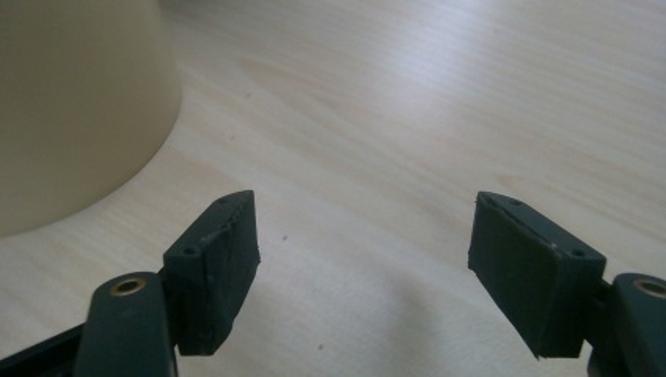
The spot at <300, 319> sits 12.4 centimeters from the camera.
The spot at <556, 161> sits 17.1 centimeters from the camera.
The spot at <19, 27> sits 9.2 centimeters from the camera.
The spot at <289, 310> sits 12.5 centimeters from the camera.
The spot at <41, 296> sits 12.2 centimeters from the camera.
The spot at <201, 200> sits 14.5 centimeters from the camera.
